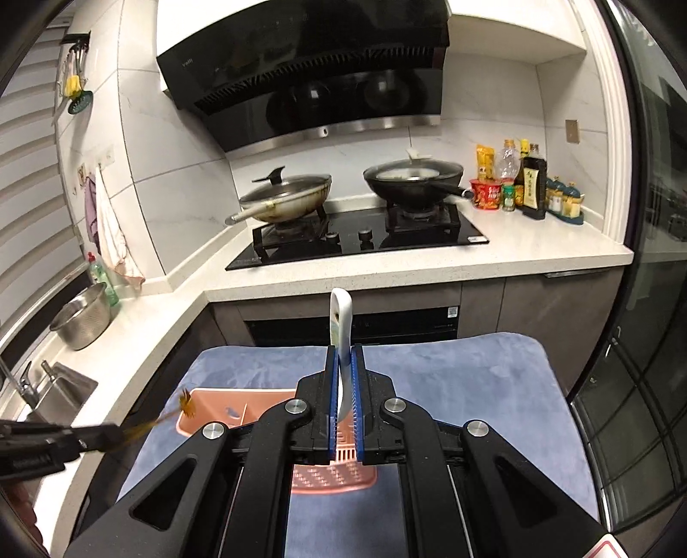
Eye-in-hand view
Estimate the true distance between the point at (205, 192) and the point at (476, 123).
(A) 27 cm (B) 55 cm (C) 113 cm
C
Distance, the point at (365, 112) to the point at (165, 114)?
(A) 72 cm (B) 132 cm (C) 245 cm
A
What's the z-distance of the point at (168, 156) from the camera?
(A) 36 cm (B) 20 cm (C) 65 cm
C
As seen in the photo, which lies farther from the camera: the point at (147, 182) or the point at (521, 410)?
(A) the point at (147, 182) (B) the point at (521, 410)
A
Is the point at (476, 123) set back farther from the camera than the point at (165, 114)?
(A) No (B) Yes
B
